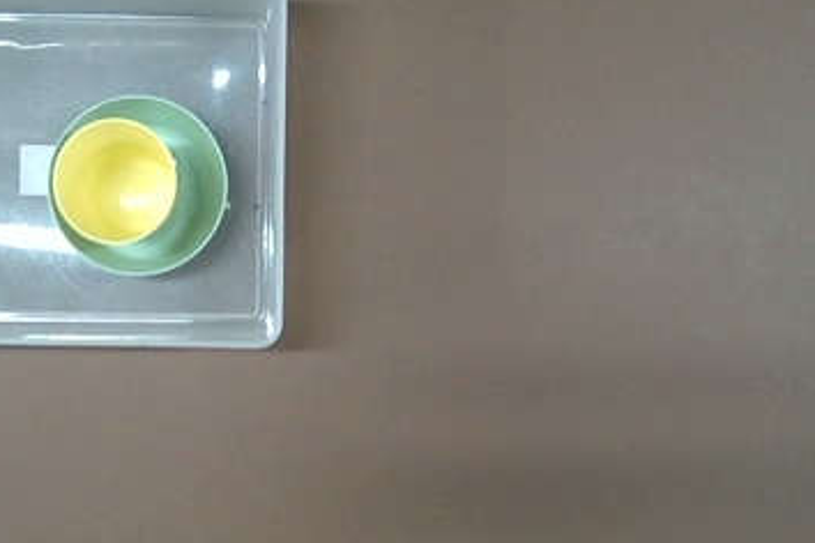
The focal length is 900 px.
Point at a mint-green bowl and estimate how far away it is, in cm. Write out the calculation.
Position in the image: (194, 222)
Edges: (138, 95), (138, 274)
Span in the image = 274 - 95 = 179 px
True span: about 12.0 cm
Distance from the camera = focal length * true span / span in the image = 900 * 12.0 / 179 = 60.3 cm
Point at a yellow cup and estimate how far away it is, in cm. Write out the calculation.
Position in the image: (111, 178)
Edges: (113, 118), (113, 245)
Span in the image = 245 - 118 = 127 px
True span: about 7.8 cm
Distance from the camera = focal length * true span / span in the image = 900 * 7.8 / 127 = 55.3 cm
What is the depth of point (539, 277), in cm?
64.9
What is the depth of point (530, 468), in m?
0.653
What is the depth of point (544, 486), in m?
0.654
